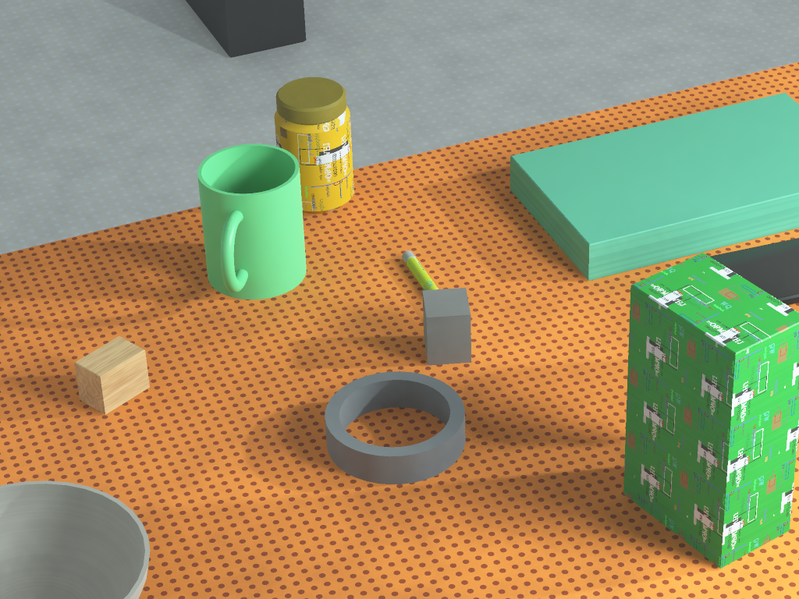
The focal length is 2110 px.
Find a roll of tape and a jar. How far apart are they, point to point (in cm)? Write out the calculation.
Roll of tape: pixel (395, 458), depth ≈ 140.5 cm
Jar: pixel (317, 140), depth ≈ 166.1 cm
Gap in the image plane ≈ 23.9 cm
Depth gap = 166.1 - 140.5 = 25.6 cm
Total distance = sqrt(gap in the image plane^2 + depth gap^2) = sqrt(23.9^2 + 25.6^2) = 35.0 cm
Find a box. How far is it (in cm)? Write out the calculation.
Pixel: (711, 408)
Edge pixels: (707, 558), (718, 262)
Size in pixels = sqrt((718 - 707)^2 + (558 - 262)^2) = 296 px
Actual size ≈ 18.9 cm
Distance = focal length * actual size / size in pixels = 2110 * 18.9 / 296 = 134.7 cm
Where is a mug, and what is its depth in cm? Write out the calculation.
Pixel: (252, 224)
Edge pixels: (246, 144), (257, 298)
Size in pixels = sqrt((257 - 246)^2 + (298 - 144)^2) = 154 px
Actual size ≈ 11.9 cm
Distance = focal length * actual size / size in pixels = 2110 * 11.9 / 154 = 163.0 cm
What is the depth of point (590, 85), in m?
3.221
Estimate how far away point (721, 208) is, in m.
1.630
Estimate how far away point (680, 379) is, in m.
1.298
